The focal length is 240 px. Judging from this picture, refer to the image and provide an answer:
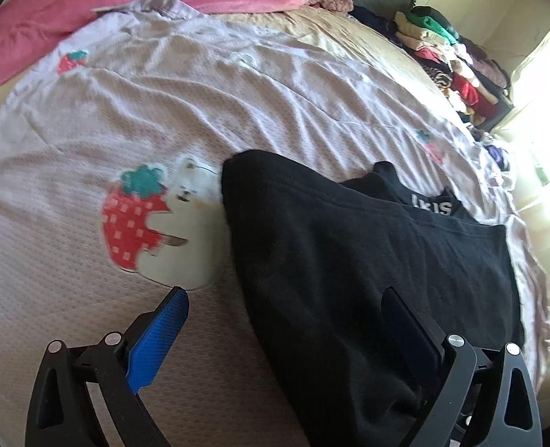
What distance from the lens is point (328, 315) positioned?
0.110m

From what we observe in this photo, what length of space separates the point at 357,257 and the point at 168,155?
143 millimetres

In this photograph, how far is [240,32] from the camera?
31.4 centimetres

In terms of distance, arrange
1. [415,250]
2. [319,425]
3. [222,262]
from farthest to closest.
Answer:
1. [415,250]
2. [222,262]
3. [319,425]

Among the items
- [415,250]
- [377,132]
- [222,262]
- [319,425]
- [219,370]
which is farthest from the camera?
[377,132]

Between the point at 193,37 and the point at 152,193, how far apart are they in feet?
0.854

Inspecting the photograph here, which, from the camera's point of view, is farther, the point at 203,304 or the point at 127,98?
the point at 127,98

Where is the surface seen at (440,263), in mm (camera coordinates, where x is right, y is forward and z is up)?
(142, 167, -35)

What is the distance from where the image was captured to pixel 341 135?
233mm

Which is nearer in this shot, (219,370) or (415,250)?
(219,370)

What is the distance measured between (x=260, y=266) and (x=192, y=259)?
4.5 cm

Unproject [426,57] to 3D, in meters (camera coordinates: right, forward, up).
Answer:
(0.940, 0.997, 1.050)

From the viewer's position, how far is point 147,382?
6.2cm

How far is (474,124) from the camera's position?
1193mm

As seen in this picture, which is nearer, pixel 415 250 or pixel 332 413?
pixel 332 413

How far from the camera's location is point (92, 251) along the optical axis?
0.112 meters

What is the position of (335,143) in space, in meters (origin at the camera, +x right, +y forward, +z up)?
(0.060, 0.224, 0.080)

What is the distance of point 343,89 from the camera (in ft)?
0.871

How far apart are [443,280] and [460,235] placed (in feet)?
0.306

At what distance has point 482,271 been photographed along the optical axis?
19.0 cm

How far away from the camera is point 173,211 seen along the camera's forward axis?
13.9 cm

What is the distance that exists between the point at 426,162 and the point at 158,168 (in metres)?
0.336

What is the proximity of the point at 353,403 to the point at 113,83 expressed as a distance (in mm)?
326
